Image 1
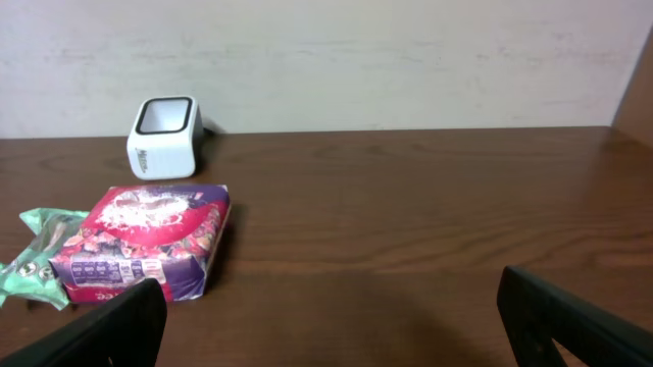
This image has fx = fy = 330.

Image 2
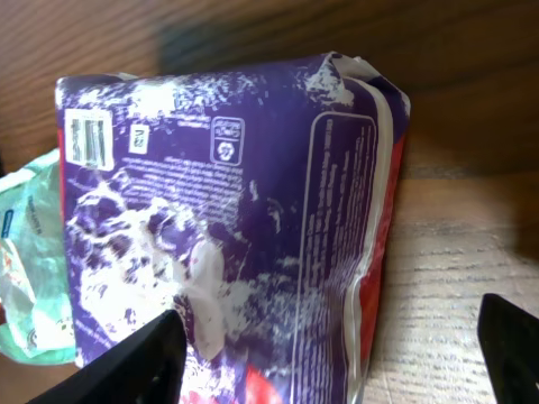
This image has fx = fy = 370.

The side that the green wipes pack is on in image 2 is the left.
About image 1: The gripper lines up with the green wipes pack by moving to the left.
